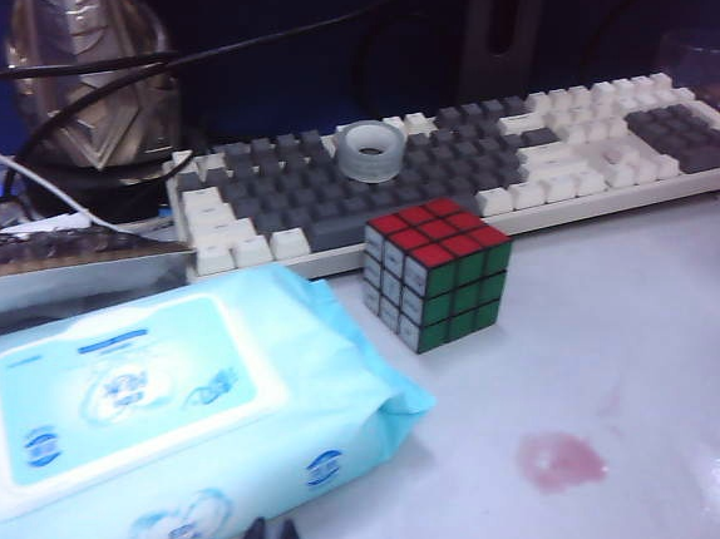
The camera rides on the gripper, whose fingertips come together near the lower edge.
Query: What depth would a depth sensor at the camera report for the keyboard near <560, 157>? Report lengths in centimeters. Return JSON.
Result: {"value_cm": 41.7}
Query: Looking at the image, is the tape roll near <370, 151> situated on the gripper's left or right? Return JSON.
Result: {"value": "right"}
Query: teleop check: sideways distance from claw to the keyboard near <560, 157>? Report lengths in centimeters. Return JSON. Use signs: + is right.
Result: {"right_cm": 17.4}
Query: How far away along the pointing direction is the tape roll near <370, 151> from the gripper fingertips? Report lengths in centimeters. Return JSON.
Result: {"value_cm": 34.9}
